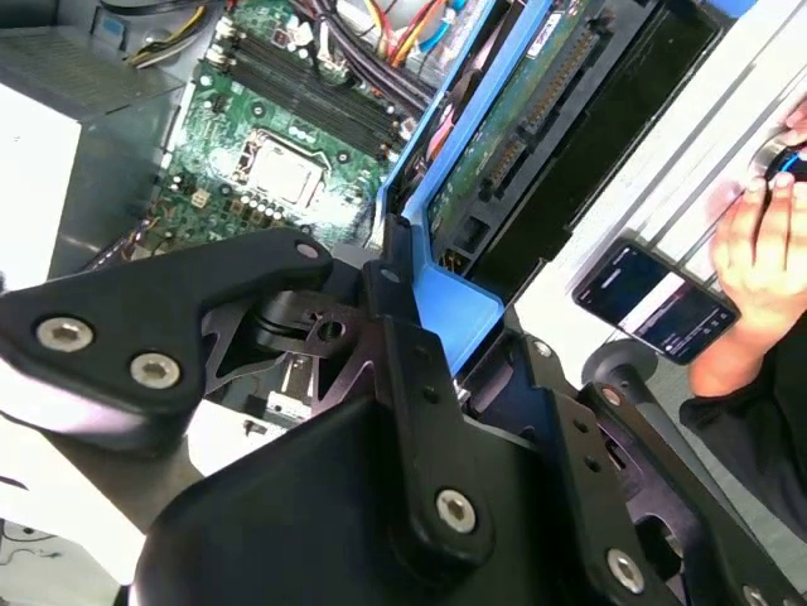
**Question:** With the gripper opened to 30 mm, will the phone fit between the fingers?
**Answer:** No

